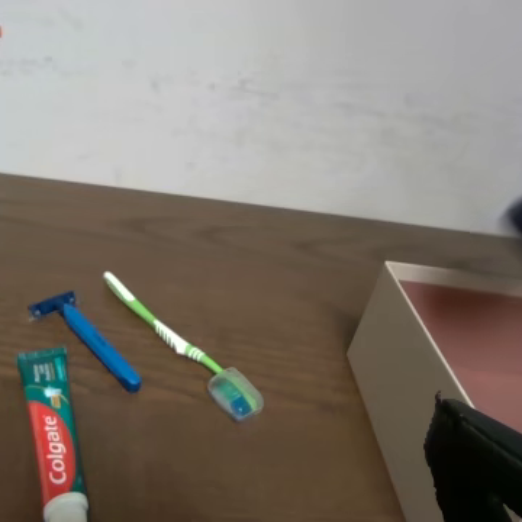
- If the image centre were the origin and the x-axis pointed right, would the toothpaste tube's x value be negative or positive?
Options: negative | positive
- negative
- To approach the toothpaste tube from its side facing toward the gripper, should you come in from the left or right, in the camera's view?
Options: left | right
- right
